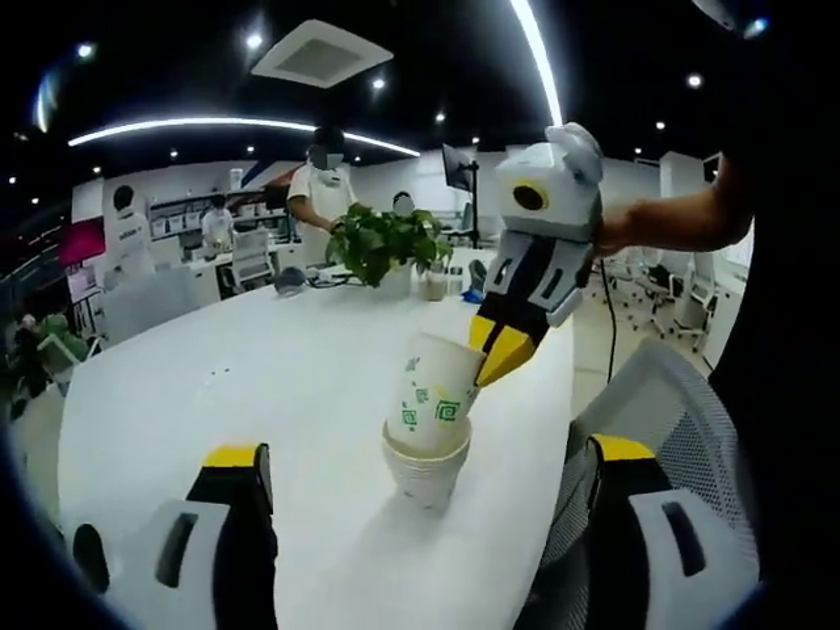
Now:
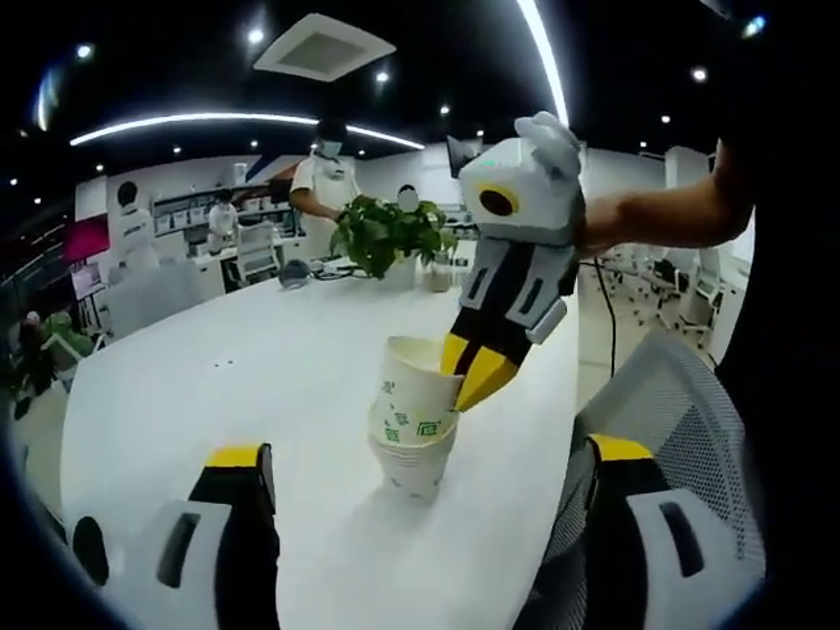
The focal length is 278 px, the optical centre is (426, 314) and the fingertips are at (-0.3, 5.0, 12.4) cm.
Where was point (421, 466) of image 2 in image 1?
[436, 478]
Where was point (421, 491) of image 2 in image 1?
[435, 502]
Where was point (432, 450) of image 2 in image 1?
[447, 464]
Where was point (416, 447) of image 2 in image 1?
[432, 461]
